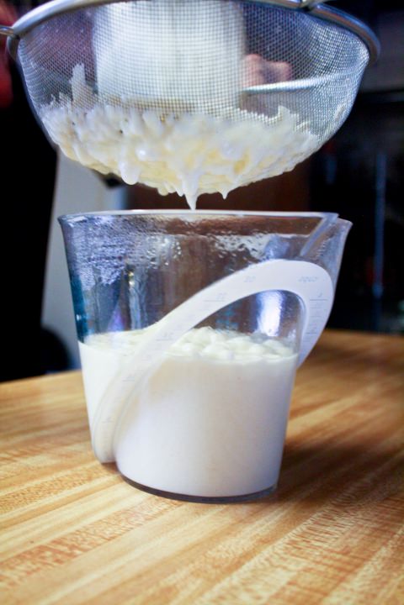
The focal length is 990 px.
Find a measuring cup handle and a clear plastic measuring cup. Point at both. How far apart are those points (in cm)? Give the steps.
Measuring cup handle: at (201, 310), depth: about 49.3 cm
Clear plastic measuring cup: at (199, 339), depth: about 51.4 cm
Difference in the image plane: about 1.6 cm
Depth difference = 51.4 - 49.3 = 2.1 cm
Total distance = sqrt(difference in the image plane^2 + depth difference^2) = sqrt(1.6^2 + 2.1^2) = 2.6 cm
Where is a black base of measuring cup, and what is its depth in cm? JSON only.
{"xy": [203, 498], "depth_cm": 51.4}
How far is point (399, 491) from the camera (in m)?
0.540
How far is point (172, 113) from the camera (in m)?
0.522
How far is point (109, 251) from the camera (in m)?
0.523
